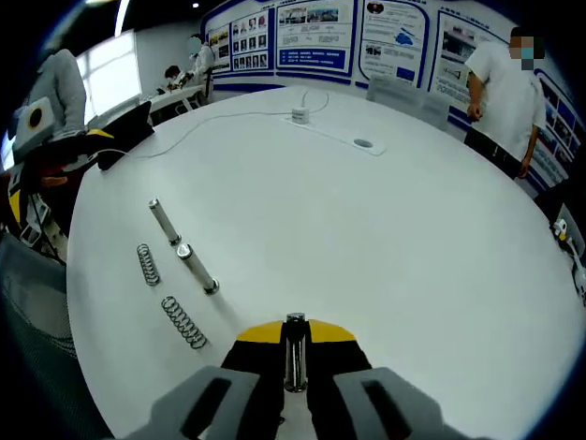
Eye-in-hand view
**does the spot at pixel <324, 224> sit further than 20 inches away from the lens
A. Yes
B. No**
B.

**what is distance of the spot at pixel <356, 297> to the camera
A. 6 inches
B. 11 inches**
A.

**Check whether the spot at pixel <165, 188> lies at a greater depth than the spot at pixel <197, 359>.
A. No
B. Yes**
B.

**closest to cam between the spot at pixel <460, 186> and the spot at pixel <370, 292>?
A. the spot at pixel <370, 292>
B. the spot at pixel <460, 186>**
A.

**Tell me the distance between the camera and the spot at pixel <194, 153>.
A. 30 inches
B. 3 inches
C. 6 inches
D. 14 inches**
D.

